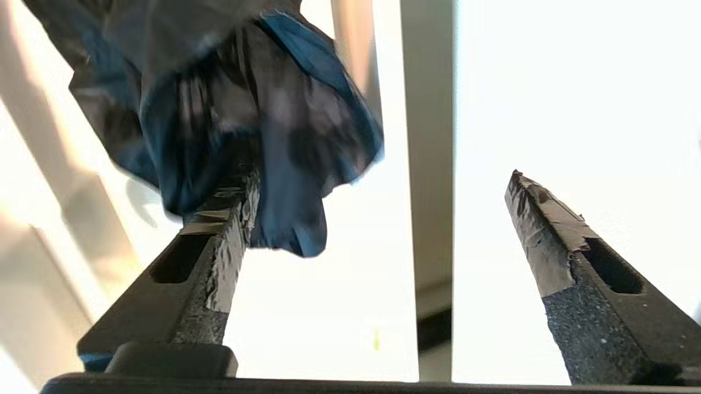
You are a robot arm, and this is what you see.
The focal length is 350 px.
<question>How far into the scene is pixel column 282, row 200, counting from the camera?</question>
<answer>18.7 cm.</answer>
